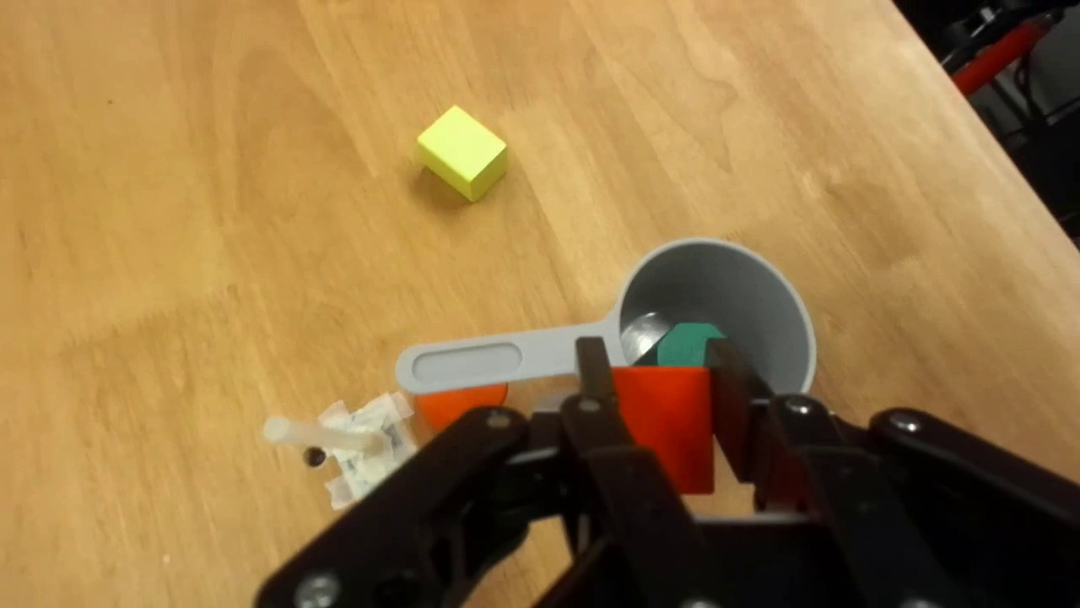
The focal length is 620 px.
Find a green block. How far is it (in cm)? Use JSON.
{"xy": [680, 351], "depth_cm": 26.2}
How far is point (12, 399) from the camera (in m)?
0.25
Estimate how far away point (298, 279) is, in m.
0.29
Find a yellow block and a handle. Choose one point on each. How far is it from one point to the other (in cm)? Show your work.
Yellow block: at (462, 150), depth ~ 29.7 cm
Handle: at (508, 357), depth ~ 23.5 cm
Offset across the image ~ 9.8 cm
Depth offset = 29.7 - 23.5 = 6.2 cm
Distance = sqrt(offset across the image**2 + depth offset**2) = sqrt(9.8**2 + 6.2**2) = 11.6 cm
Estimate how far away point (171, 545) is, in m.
0.24
